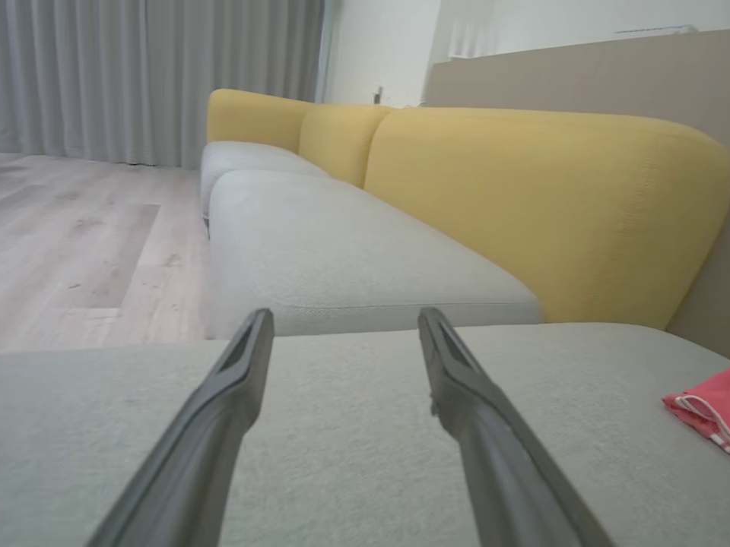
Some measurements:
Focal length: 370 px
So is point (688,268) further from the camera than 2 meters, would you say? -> No
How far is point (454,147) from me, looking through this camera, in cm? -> 106.6 centimeters
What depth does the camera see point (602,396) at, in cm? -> 33.5 centimeters
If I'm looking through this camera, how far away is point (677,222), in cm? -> 67.4 centimeters
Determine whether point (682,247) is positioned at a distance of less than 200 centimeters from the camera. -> Yes
